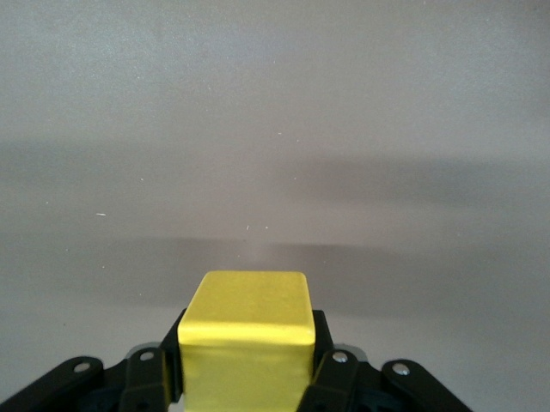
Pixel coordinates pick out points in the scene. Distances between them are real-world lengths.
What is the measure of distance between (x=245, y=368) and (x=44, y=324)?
9.50 inches

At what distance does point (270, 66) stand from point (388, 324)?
0.210 m

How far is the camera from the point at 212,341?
12.1cm

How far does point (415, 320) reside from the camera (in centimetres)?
25.9

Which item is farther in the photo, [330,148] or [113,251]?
[113,251]

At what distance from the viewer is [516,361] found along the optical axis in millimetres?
265

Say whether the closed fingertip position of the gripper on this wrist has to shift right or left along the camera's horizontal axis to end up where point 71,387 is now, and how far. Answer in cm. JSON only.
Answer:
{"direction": "left", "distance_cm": 5.1}

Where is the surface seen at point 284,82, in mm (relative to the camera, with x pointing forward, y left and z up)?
(211, -4, 79)

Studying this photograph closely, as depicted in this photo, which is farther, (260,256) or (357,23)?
(260,256)

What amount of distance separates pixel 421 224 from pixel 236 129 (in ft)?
0.476

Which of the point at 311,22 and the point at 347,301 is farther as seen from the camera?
the point at 347,301

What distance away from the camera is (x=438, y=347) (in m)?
0.265

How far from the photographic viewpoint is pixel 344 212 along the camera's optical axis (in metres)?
0.235

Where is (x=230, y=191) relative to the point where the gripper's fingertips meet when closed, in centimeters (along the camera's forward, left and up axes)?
(7.0, 2.2, 7.1)

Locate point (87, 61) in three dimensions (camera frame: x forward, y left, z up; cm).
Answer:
(21.2, 12.2, 9.4)

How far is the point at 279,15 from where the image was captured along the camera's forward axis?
7.86 inches

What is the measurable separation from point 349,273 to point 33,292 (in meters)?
0.253

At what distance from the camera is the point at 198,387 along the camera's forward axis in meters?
0.126

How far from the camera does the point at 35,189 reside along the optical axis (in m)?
0.240

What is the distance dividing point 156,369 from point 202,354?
1.7 cm

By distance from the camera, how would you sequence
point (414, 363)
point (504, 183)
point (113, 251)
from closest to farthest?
1. point (414, 363)
2. point (504, 183)
3. point (113, 251)

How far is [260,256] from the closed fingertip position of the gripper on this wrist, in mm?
87

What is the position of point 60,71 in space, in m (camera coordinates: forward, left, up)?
(0.215, 0.141, 0.089)

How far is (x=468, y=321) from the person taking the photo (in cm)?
25.7

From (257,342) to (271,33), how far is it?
17.7 cm

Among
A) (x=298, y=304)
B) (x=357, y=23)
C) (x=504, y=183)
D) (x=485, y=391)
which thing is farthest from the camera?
(x=485, y=391)

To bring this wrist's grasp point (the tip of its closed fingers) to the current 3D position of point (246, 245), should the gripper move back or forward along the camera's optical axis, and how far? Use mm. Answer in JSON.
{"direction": "forward", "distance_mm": 82}
